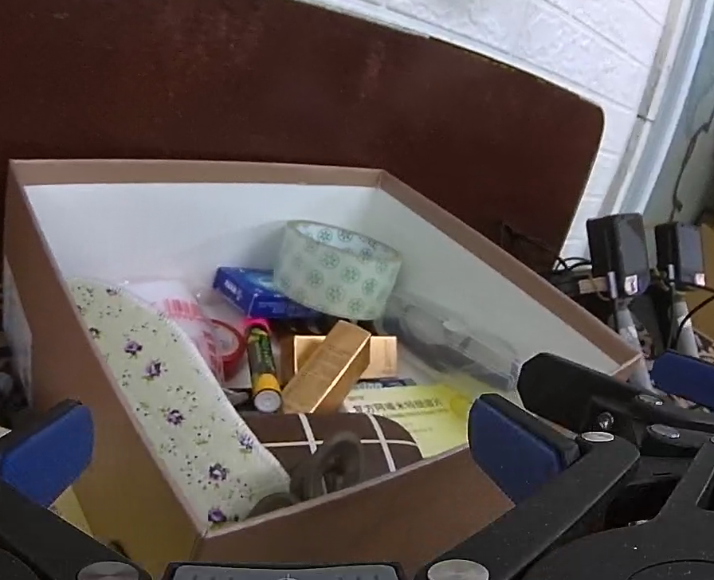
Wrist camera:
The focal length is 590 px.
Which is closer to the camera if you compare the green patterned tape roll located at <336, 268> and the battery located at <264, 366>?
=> The battery
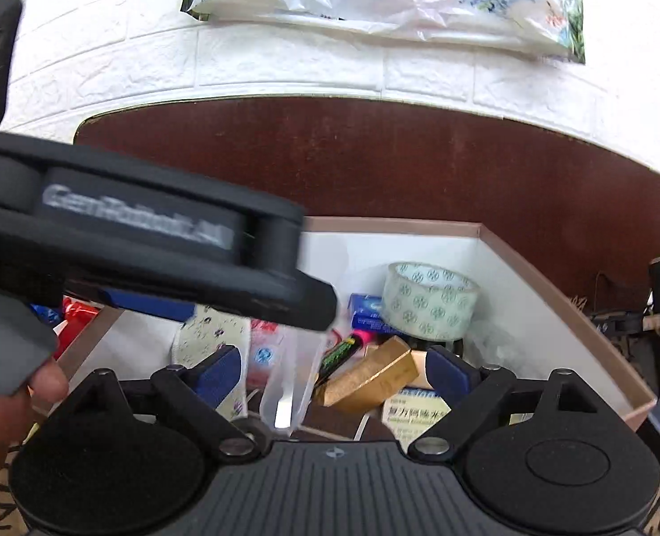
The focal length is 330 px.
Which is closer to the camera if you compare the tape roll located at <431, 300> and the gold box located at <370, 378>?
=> The gold box
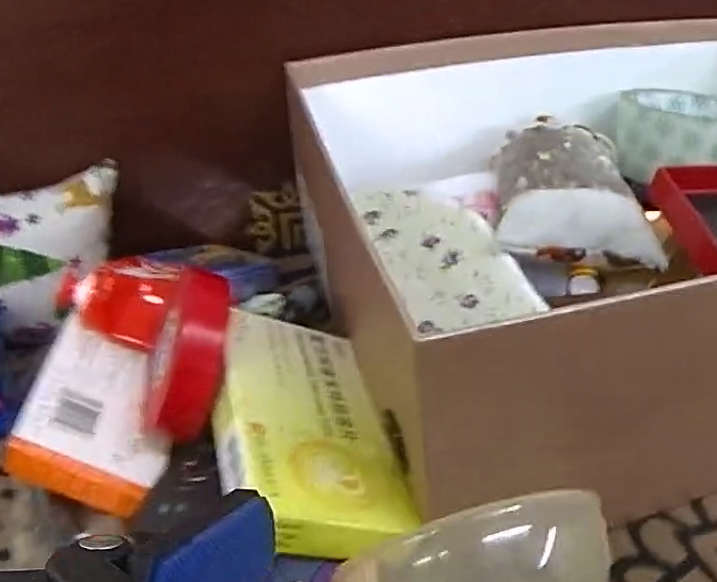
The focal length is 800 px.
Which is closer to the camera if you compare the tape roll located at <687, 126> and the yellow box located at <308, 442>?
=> The yellow box
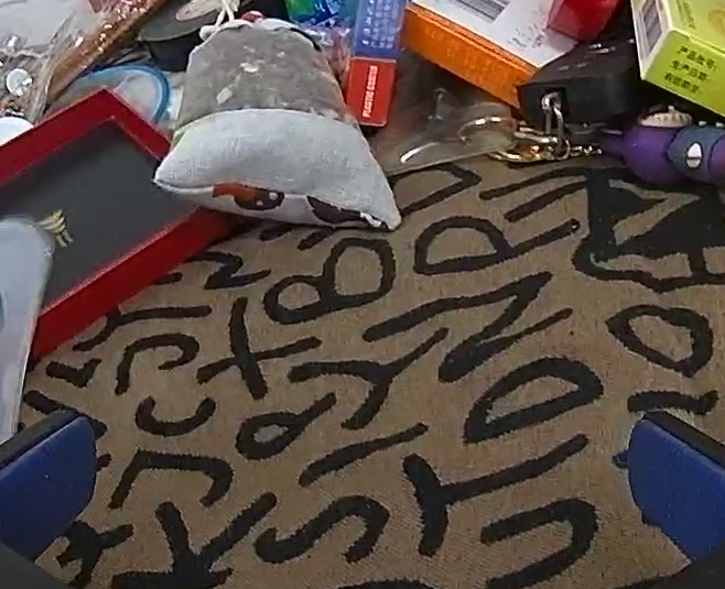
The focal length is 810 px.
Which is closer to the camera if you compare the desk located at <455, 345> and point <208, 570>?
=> Point <208, 570>
